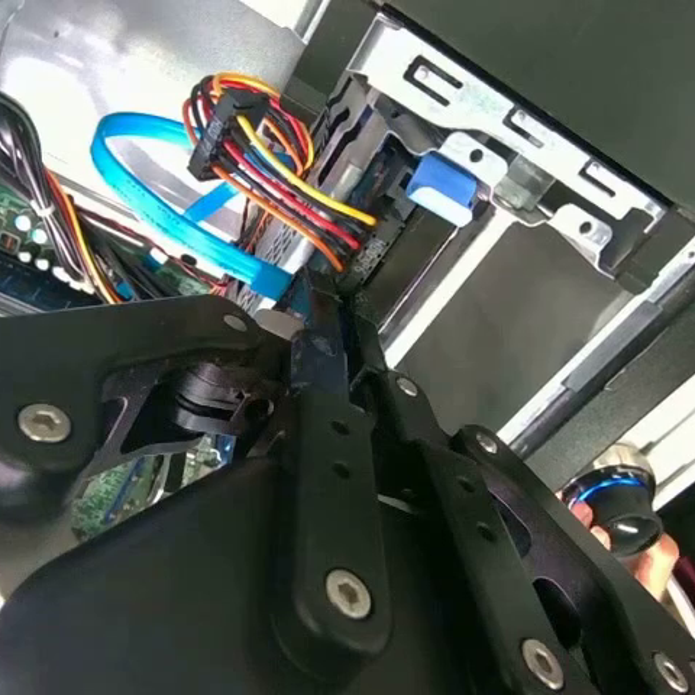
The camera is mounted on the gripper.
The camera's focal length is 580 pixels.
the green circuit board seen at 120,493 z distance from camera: 39.2 cm
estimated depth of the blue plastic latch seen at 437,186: 13.7 cm
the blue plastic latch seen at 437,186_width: 1.5 cm
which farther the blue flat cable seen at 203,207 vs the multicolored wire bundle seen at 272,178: the blue flat cable
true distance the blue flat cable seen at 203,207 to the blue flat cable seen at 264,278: 9.0 cm
